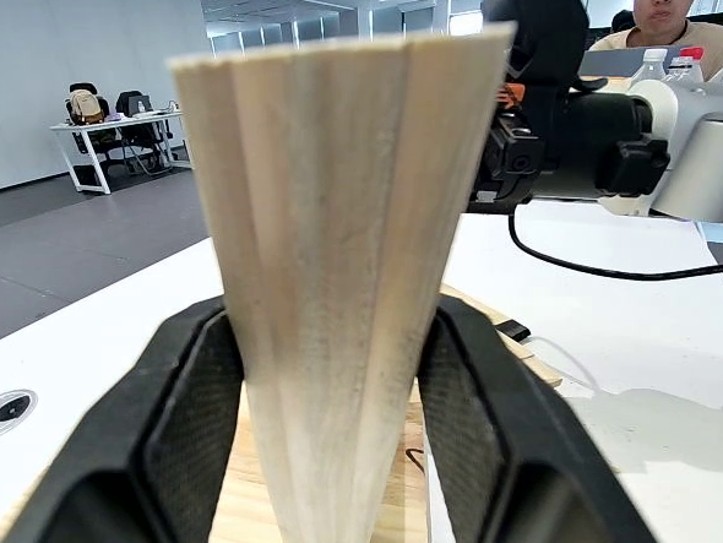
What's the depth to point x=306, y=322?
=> Maybe 0.071 meters.
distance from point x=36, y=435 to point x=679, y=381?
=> About 0.505 meters, straight-line.
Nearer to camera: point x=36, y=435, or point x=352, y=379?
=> Point x=352, y=379 is closer to the camera.
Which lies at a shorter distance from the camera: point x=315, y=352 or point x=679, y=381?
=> Point x=315, y=352, by the look of it.
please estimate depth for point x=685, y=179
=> About 0.186 meters.
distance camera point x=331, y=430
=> Around 0.090 meters.
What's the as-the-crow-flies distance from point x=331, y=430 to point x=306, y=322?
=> They're about 0.035 meters apart.
